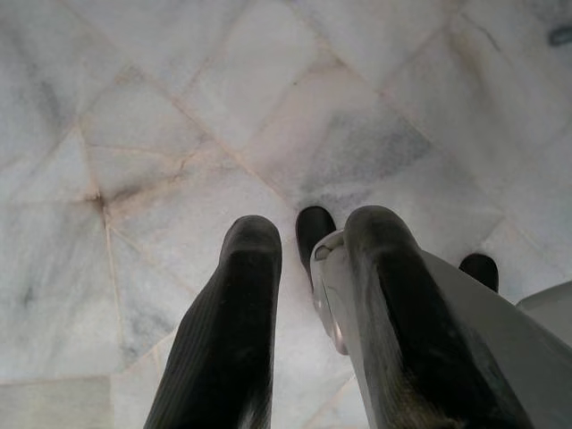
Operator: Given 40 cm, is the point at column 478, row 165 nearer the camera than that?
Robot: No.
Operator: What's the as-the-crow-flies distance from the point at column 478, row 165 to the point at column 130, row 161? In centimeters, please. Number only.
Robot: 61.7
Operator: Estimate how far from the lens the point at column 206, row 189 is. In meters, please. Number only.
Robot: 0.644
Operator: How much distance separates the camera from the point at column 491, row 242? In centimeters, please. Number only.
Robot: 64.0
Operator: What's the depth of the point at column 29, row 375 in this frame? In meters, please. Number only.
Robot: 0.660
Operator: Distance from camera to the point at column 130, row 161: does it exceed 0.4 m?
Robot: Yes.
